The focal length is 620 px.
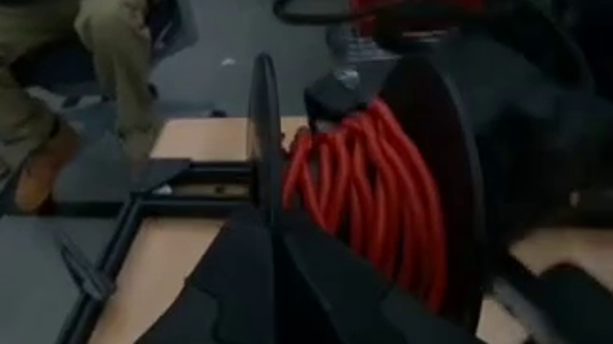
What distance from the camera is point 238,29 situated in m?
2.653

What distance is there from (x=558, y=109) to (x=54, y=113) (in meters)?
1.753

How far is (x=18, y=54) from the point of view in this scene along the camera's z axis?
61.19 inches

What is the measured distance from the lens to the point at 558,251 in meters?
0.582

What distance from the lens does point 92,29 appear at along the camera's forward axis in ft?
4.551

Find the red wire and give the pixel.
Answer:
(374,194)

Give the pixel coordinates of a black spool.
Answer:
(446, 194)

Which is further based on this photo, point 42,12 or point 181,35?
point 181,35

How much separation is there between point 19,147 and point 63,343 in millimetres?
1339

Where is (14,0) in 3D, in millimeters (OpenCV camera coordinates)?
(-764, -446, 1497)

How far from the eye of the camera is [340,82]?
0.324 meters

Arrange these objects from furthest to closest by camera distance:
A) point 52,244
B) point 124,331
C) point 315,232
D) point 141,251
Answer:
point 52,244 → point 141,251 → point 124,331 → point 315,232

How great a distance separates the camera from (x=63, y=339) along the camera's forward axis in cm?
53.3

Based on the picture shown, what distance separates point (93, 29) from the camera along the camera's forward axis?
4.544ft

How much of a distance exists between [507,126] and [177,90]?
7.241ft

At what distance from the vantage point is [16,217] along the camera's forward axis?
1.854 m

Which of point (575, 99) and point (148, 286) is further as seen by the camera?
point (148, 286)

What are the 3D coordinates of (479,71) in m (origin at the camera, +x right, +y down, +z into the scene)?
(0.063, -0.038, 0.235)

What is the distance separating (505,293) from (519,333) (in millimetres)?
293
